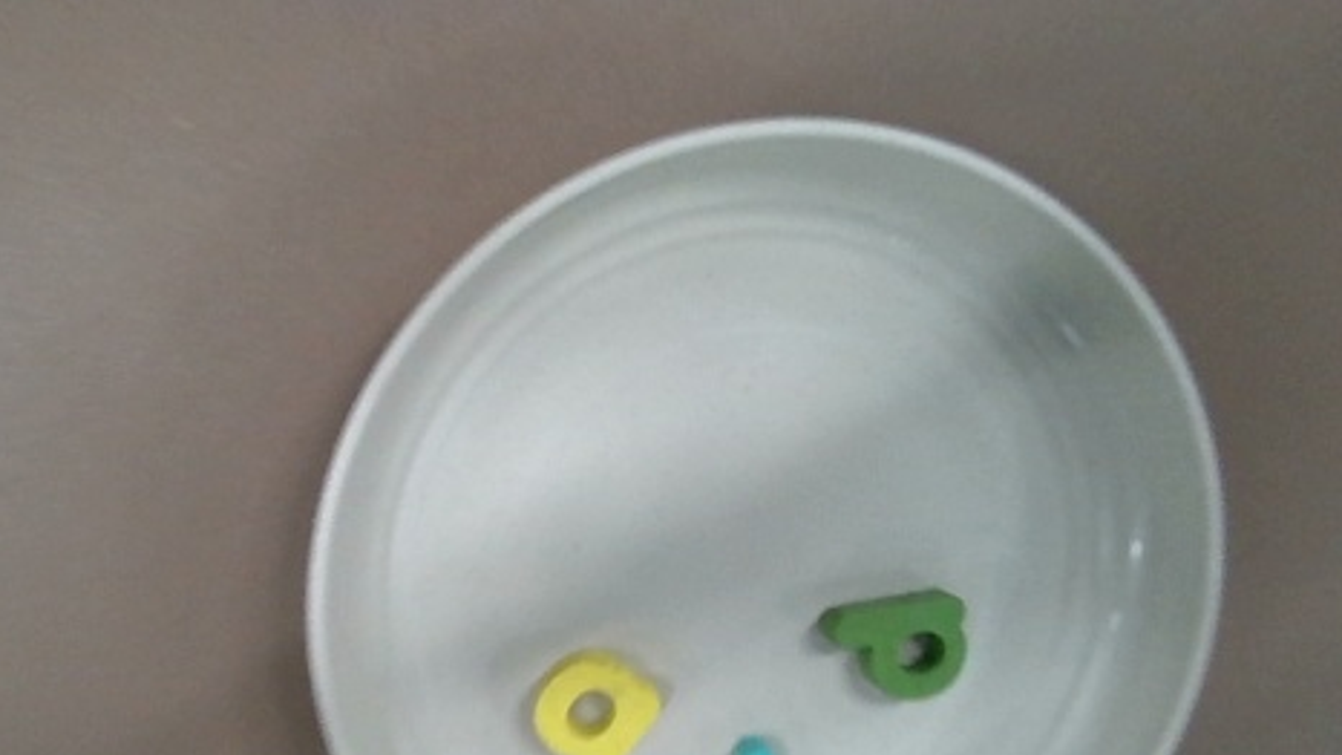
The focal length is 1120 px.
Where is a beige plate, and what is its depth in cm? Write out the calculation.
Position in the image: (750, 364)
Endpoints: (312, 674), (1220, 474)
Size in the image = √((1220 - 312)² + (674 - 474)²) = 930 px
Actual size ≈ 19.7 cm
Depth = focal length × actual size / size in the image = 1120 × 19.7 / 930 = 23.7 cm
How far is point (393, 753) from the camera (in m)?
0.240
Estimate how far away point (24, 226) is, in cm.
22.9
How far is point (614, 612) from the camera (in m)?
0.254
